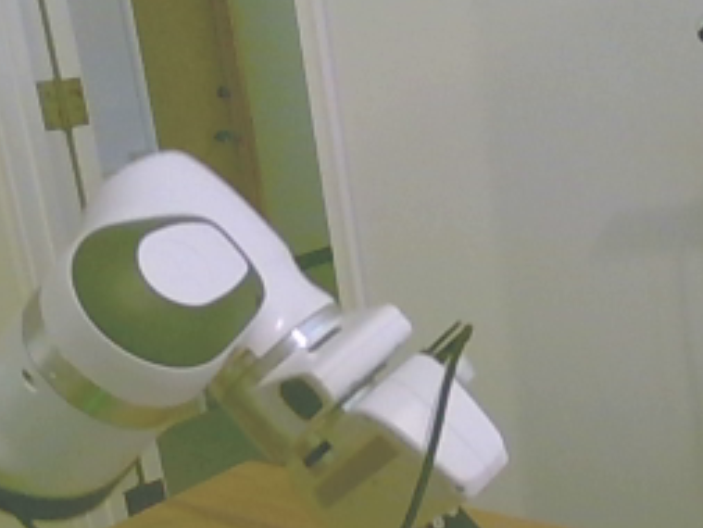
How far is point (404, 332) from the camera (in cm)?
56.5
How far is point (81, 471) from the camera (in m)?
0.55
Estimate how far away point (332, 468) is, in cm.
63.7
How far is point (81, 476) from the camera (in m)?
0.56
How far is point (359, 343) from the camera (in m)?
0.55
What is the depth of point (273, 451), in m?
0.60
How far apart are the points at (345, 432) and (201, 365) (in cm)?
8.8
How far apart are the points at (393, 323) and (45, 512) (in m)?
0.21
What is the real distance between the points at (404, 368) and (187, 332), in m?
0.11
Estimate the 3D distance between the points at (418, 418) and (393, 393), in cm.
1.8
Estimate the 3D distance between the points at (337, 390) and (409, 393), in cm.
3.6
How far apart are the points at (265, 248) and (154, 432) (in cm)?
12.3
